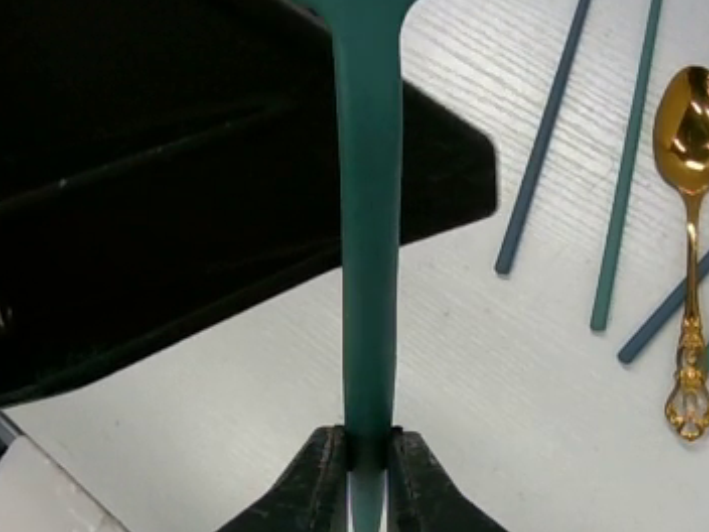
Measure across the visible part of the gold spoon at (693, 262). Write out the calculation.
Real size: about 16.2 cm
Edge pixels: (693, 67), (693, 440)
Size in the image = 440 - 67 = 373 px
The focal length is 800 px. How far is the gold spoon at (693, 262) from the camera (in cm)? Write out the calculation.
Depth = focal length * real size / size in the image = 800 * 16.2 / 373 = 34.7 cm
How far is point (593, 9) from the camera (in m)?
0.382
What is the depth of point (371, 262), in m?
0.115
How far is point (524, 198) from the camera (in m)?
0.379
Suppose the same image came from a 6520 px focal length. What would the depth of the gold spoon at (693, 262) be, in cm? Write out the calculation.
Depth = focal length * real size / size in the image = 6520 * 16.2 / 373 = 283.2 cm
